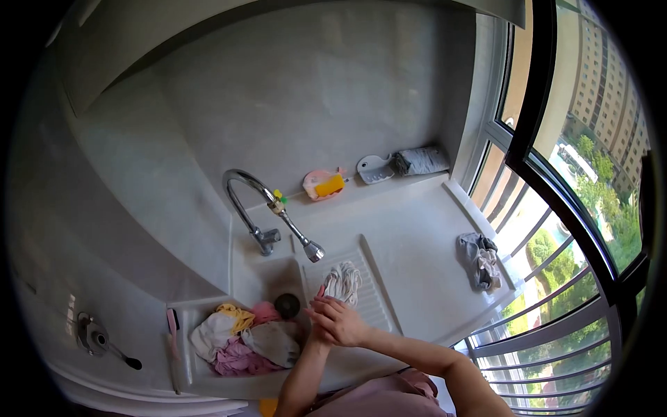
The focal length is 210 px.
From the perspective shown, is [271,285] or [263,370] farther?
[271,285]

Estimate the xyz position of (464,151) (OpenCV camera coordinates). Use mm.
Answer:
(523, -208, 688)

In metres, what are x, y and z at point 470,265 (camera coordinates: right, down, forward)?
(0.443, 0.190, 0.546)

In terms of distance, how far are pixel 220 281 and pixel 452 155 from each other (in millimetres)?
929

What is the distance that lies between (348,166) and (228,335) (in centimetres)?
73.4

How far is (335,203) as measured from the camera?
2.501 ft

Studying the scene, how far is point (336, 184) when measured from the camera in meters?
0.776

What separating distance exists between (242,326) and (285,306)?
23.2 cm

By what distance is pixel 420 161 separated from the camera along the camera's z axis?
0.765m

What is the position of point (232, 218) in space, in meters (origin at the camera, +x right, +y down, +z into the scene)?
(-0.383, 0.050, 0.784)

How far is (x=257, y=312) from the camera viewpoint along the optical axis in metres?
0.669

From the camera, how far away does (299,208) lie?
2.517ft

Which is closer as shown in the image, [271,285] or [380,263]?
[380,263]

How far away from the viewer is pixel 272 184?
743 mm

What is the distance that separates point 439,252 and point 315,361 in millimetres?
493

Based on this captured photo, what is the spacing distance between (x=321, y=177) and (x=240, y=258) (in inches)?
16.46

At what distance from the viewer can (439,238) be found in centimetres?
65.0

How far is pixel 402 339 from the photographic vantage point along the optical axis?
14.47 inches

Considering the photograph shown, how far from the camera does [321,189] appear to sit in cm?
77.5

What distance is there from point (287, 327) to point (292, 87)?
86.7cm
